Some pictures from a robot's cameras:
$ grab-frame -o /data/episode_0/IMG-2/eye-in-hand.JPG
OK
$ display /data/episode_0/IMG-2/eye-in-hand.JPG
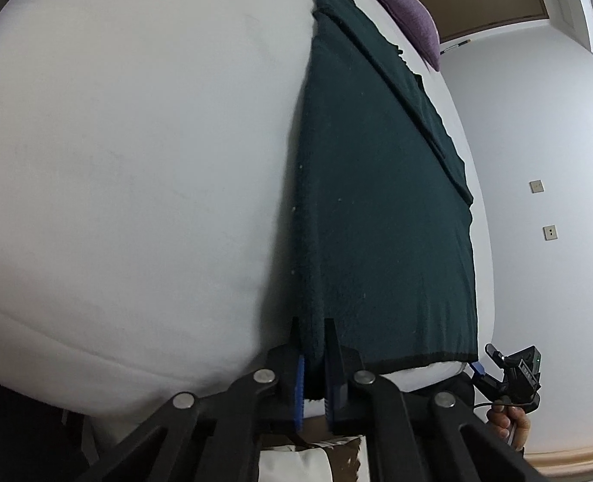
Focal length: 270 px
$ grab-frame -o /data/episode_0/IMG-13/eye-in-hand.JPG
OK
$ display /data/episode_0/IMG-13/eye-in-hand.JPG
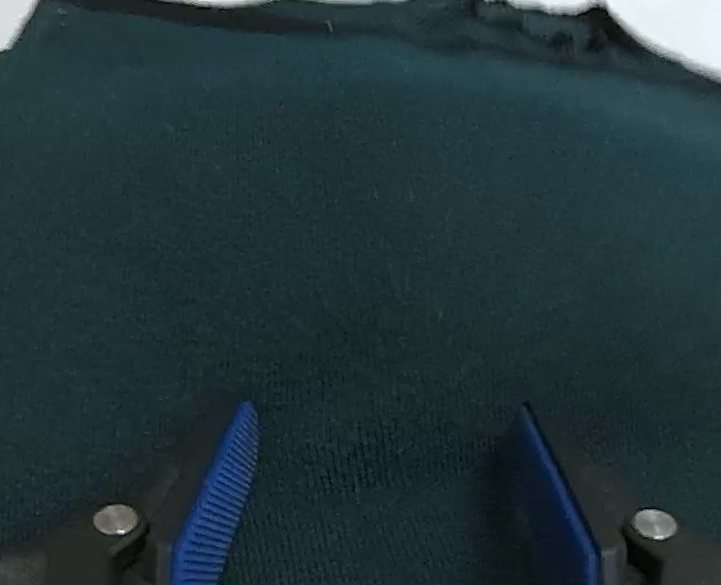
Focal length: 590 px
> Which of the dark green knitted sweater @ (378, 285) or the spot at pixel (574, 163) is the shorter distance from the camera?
The dark green knitted sweater @ (378, 285)
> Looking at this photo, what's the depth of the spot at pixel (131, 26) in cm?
Approximately 19.6 cm
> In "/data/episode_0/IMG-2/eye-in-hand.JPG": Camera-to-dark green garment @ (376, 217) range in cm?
Approximately 18.8 cm
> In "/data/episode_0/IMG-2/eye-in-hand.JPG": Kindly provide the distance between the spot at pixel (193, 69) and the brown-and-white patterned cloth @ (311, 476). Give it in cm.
Approximately 29.9 cm
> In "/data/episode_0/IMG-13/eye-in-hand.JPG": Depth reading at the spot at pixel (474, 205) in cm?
Approximately 16.4 cm
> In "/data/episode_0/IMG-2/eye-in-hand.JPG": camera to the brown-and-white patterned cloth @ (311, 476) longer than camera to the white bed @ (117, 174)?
Yes
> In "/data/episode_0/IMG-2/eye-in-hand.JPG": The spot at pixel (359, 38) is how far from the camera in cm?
Approximately 24.0 cm
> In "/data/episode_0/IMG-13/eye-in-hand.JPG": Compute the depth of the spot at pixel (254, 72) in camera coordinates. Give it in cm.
Approximately 18.6 cm
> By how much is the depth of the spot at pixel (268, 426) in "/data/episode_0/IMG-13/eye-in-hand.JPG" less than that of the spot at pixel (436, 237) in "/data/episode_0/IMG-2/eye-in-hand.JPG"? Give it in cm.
15.7 cm
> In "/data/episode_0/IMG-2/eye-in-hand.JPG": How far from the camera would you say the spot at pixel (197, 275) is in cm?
Approximately 9.6 cm
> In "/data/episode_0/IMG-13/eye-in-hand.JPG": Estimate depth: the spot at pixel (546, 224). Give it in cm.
Approximately 16.4 cm
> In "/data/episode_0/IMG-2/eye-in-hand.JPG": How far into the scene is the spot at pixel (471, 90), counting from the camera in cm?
Approximately 162.0 cm
